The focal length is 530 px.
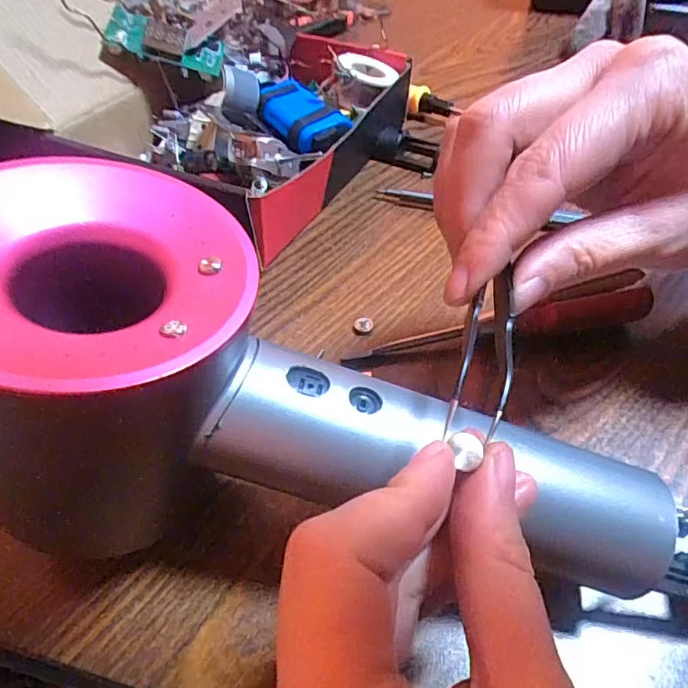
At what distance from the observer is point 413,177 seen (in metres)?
0.346

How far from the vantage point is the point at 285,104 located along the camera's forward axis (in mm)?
336

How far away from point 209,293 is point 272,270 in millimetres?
152

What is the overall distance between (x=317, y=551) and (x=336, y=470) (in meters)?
0.054

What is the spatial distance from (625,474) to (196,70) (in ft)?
1.020

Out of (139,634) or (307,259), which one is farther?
(307,259)

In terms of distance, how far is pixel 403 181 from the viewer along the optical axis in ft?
1.125

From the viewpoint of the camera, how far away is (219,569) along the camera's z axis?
176mm

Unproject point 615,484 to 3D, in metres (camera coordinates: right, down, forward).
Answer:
(0.079, 0.041, 0.155)

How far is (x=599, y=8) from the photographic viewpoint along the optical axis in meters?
0.451

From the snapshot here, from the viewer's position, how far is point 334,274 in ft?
0.914

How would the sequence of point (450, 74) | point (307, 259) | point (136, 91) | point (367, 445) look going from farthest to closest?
point (450, 74) > point (136, 91) > point (307, 259) > point (367, 445)

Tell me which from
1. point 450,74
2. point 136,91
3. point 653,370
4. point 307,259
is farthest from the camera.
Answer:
point 450,74

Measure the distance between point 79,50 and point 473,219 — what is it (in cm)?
27.4

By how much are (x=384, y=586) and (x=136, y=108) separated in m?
0.325

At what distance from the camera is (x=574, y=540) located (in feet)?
0.482

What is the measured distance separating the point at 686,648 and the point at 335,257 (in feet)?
0.714

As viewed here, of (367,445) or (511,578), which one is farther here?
(367,445)

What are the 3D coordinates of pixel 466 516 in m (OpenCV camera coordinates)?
(0.025, 0.036, 0.111)

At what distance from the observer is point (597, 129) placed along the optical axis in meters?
0.137

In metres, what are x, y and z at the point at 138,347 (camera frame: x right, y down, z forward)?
(-0.044, 0.001, 0.113)

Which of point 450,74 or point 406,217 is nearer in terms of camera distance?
point 406,217

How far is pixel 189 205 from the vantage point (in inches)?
5.68
